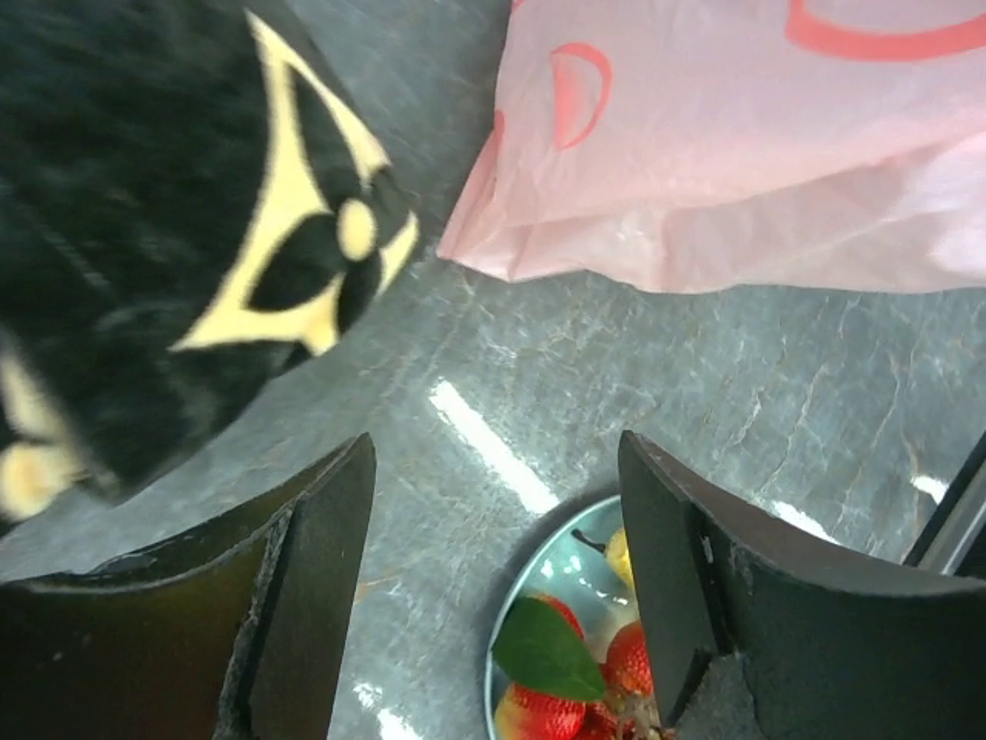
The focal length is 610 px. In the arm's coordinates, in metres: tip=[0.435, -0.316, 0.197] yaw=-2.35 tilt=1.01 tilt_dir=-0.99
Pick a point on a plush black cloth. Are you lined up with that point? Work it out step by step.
Plush black cloth: pixel (207, 216)
Going straight down, the gripper lands at: (390, 438)
Gap right in the picture ≈ -0.082 m
Gap up in the picture ≈ 0.085 m
Picture right, in the arm's axes = (cos(yaw), sin(yaw)) = (cos(-2.35), sin(-2.35)) = (-0.703, -0.711)
Picture up, in the arm's axes = (-sin(yaw), cos(yaw)) = (0.711, -0.703)
Move = gap right * picture right + gap up * picture up = -0.082 * (-0.703, -0.711) + 0.085 * (0.711, -0.703) = (0.118, -0.001) m
Goal = tip + move = (0.435, -0.316) + (0.118, -0.001) = (0.553, -0.317) m
Length of the move = sqrt(0.118^2 + (-0.001)^2) = 0.118 m
Lined up (within 0.02 m)? 0.118 >= 0.02, so no
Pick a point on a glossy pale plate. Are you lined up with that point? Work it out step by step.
Glossy pale plate: pixel (566, 569)
Going straight down, the gripper lands at: (390, 438)
Gap right in the picture ≈ 0.101 m
Gap up in the picture ≈ -0.076 m
Picture right, in the arm's axes = (cos(yaw), sin(yaw)) = (cos(-2.35), sin(-2.35)) = (-0.703, -0.711)
Picture up, in the arm's axes = (-sin(yaw), cos(yaw)) = (0.711, -0.703)
Move = gap right * picture right + gap up * picture up = 0.101 * (-0.703, -0.711) + (-0.076) * (0.711, -0.703) = (-0.125, -0.018) m
Goal = tip + move = (0.435, -0.316) + (-0.125, -0.018) = (0.310, -0.334) m
Length of the move = sqrt((-0.125)^2 + (-0.018)^2) = 0.126 m
Lined up (within 0.02 m)? 0.126 >= 0.02, so no
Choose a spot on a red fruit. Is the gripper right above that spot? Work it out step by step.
Red fruit: pixel (529, 716)
Going straight down, the gripper lands at: (390, 438)
Gap right in the picture ≈ 0.057 m
Gap up in the picture ≈ -0.128 m
Picture right, in the arm's axes = (cos(yaw), sin(yaw)) = (cos(-2.35), sin(-2.35)) = (-0.703, -0.711)
Picture up, in the arm's axes = (-sin(yaw), cos(yaw)) = (0.711, -0.703)
Move = gap right * picture right + gap up * picture up = 0.057 * (-0.703, -0.711) + (-0.128) * (0.711, -0.703) = (-0.131, 0.049) m
Goal = tip + move = (0.435, -0.316) + (-0.131, 0.049) = (0.304, -0.267) m
Length of the move = sqrt((-0.131)^2 + 0.049^2) = 0.140 m
Lined up (within 0.02 m)? 0.140 >= 0.02, so no
